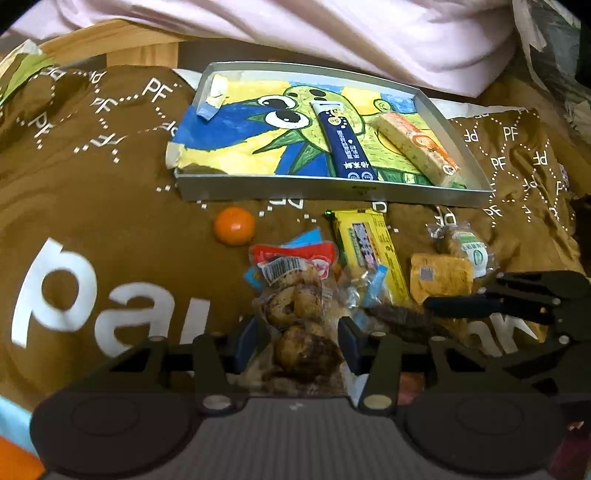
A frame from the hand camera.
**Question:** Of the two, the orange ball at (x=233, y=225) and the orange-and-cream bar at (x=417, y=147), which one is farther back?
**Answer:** orange-and-cream bar

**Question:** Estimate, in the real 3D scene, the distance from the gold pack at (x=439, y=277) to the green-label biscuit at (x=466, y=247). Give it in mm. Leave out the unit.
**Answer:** 47

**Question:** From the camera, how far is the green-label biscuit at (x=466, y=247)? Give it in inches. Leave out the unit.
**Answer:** 8.9

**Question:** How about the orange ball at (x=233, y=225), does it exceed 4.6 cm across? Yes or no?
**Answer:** No

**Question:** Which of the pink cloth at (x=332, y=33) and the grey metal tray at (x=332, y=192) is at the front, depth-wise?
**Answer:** grey metal tray

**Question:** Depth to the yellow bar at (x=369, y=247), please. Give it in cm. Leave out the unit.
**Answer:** 22.4

